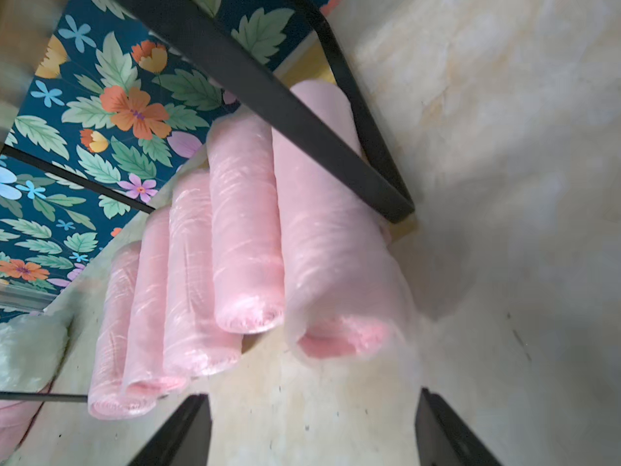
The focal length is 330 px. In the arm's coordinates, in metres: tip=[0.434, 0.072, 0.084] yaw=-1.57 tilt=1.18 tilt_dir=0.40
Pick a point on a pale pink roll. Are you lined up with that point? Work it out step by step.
Pale pink roll: pixel (246, 226)
Where the gripper would land, going straight down: (420, 425)
Error right in the picture ~ -0.057 m
Error up in the picture ~ 0.089 m
Picture right, in the arm's axes = (cos(yaw), sin(yaw)) = (cos(-1.57), sin(-1.57)) = (0.001, -1.000)
Picture up, in the arm's axes = (-sin(yaw), cos(yaw)) = (1.000, 0.001)
Move = error right * picture right + error up * picture up = -0.057 * (0.001, -1.000) + 0.089 * (1.000, 0.001) = (0.089, 0.057) m
Goal = tip + move = (0.434, 0.072) + (0.089, 0.057) = (0.523, 0.129) m
Length of the move = sqrt(0.089**2 + 0.057**2) = 0.106 m
Lined up (within 0.02 m)? 0.106 >= 0.02, so no
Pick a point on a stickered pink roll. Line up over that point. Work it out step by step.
Stickered pink roll: pixel (112, 404)
Where the gripper would land, going straight down: (420, 425)
Error right in the picture ~ -0.212 m
Error up in the picture ~ 0.014 m
Picture right, in the arm's axes = (cos(yaw), sin(yaw)) = (cos(-1.57), sin(-1.57)) = (0.001, -1.000)
Picture up, in the arm's axes = (-sin(yaw), cos(yaw)) = (1.000, 0.001)
Move = error right * picture right + error up * picture up = -0.212 * (0.001, -1.000) + 0.014 * (1.000, 0.001) = (0.014, 0.212) m
Goal = tip + move = (0.434, 0.072) + (0.014, 0.212) = (0.448, 0.284) m
Length of the move = sqrt(0.014**2 + 0.212**2) = 0.212 m
Lined up before the move (within 0.02 m)? 0.212 >= 0.02, so no
